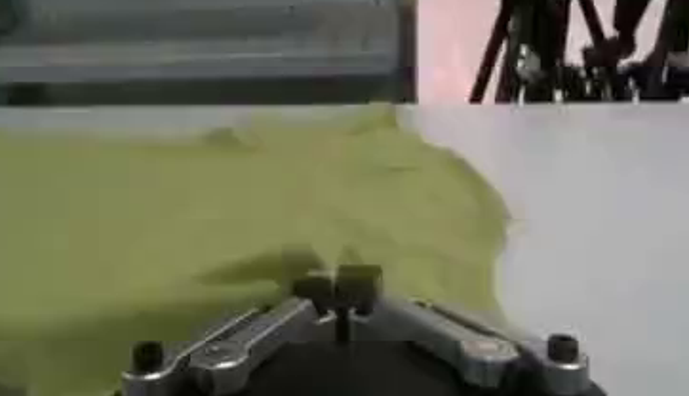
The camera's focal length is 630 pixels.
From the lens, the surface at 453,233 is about 41.3 cm away.
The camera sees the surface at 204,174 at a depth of 51.4 cm.
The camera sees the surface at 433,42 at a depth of 139.6 cm.
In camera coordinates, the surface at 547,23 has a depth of 101.3 cm.
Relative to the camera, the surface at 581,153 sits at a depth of 51.2 cm.
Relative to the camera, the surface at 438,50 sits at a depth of 140.6 cm.
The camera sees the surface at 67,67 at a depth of 111.9 cm.
